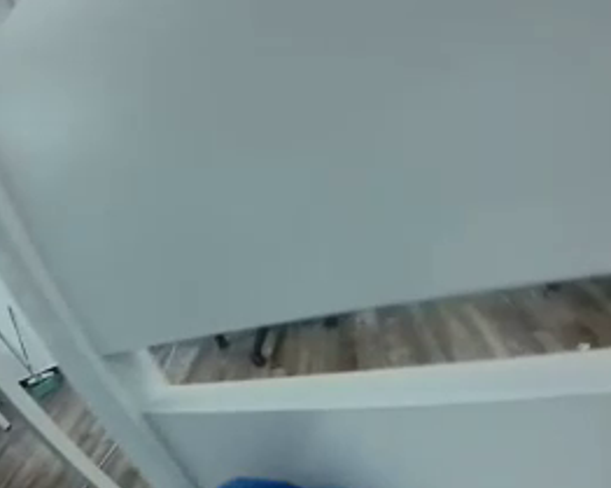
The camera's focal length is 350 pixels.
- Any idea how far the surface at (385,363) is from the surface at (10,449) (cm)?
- Around 247.1 centimetres.
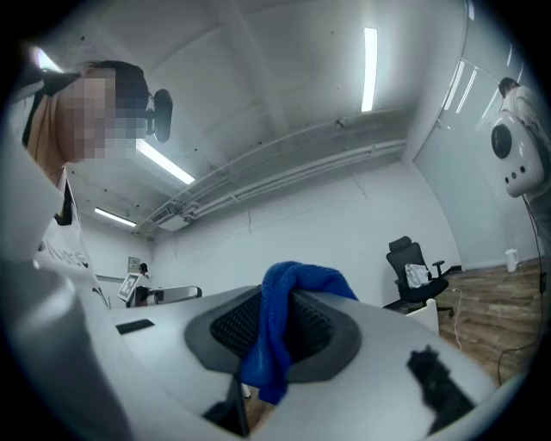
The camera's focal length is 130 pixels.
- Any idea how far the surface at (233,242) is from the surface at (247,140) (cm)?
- Around 229.6 centimetres.
